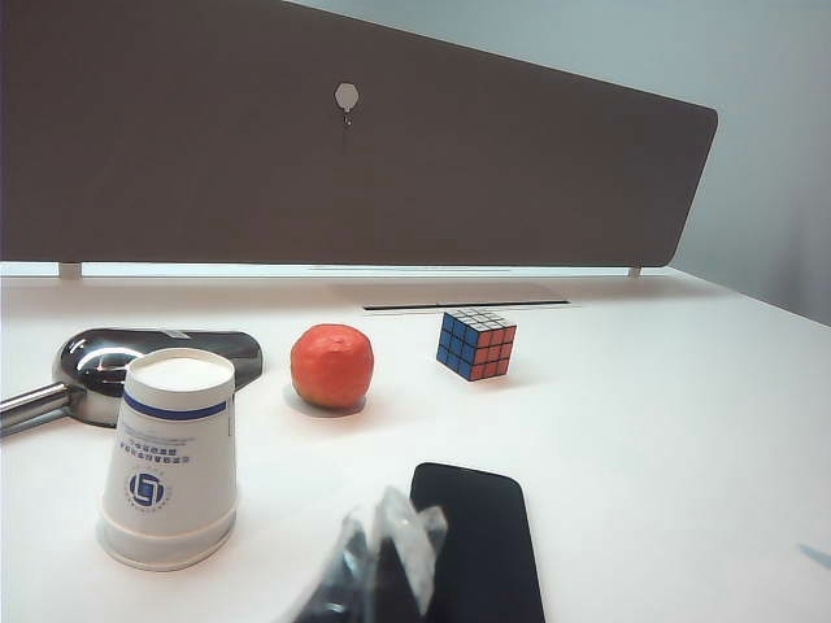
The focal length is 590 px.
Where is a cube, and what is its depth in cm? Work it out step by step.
Position in the image: (474, 338)
Edges: (439, 338), (510, 351)
Apparent size = √((510 - 439)² + (351 - 338)²) = 72 px
True size ≈ 7.8 cm
Distance from the camera = focal length · true size / apparent size = 590 · 7.8 / 72 = 63.9 cm
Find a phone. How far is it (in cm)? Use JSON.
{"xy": [486, 570], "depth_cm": 34.7}
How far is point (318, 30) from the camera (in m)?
0.712
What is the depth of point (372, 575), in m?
0.342
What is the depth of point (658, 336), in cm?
86.2
